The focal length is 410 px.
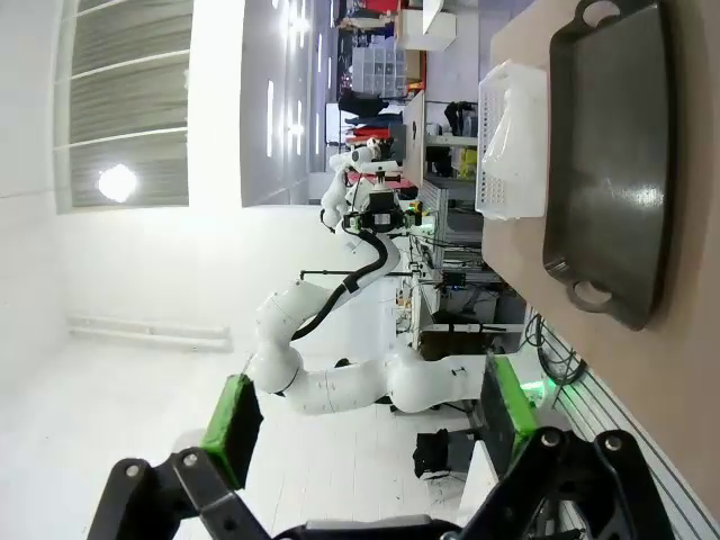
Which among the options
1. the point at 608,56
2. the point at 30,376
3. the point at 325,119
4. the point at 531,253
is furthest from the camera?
the point at 325,119

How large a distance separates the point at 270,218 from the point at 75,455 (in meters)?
3.045

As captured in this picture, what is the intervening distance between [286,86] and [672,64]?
5.920 m

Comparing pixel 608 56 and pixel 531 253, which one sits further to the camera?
pixel 531 253

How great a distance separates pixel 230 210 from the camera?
13.634 feet

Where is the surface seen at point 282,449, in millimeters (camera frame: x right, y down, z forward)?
(-684, 1497, 3342)

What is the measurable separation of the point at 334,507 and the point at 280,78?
17.280ft

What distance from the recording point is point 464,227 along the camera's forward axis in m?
2.940

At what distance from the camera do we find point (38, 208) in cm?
359.6

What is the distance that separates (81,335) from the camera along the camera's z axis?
4.377 meters

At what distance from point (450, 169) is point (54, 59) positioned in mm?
4984

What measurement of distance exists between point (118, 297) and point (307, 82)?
449.5 centimetres

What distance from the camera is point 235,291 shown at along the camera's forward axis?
4.358 m

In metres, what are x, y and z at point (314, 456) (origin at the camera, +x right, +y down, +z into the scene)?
(-0.400, 1.532, 3.301)

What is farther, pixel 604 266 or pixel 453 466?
pixel 453 466

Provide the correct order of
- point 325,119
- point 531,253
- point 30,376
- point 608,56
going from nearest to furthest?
point 608,56 → point 531,253 → point 30,376 → point 325,119

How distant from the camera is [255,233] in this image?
13.844 feet

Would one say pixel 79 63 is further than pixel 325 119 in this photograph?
No

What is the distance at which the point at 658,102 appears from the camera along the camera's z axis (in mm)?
325

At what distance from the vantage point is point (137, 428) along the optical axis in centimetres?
320.0

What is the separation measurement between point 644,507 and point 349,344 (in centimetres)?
408.2

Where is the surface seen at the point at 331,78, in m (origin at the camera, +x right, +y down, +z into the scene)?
(-0.507, -3.475, 6.469)

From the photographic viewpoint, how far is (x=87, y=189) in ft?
13.291
